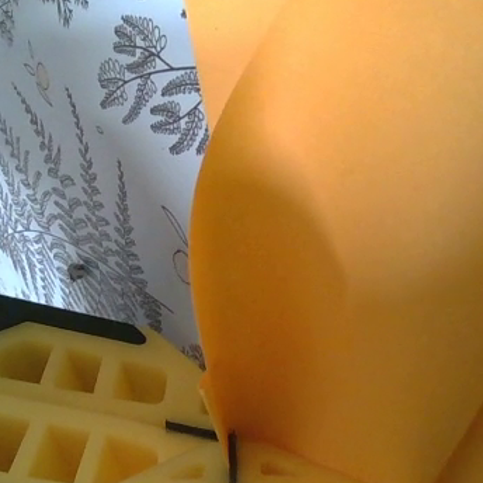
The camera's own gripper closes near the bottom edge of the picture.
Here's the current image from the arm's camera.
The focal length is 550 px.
<question>gripper to the paper plane @ (433, 204): go left or go right?</question>
<answer>right</answer>
<question>Where is the paper plane @ (433, 204) vertically relative to where my hand is pointing, in the wrist camera image, in cm?</question>
<answer>up: 5.3</answer>
